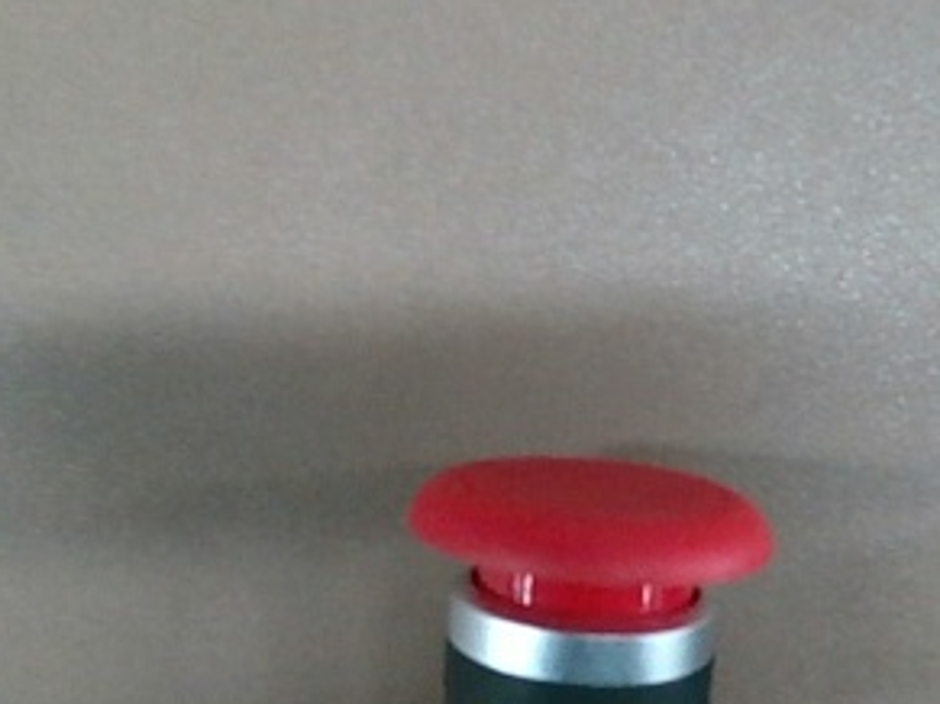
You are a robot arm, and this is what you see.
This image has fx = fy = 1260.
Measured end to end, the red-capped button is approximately 37 millimetres.
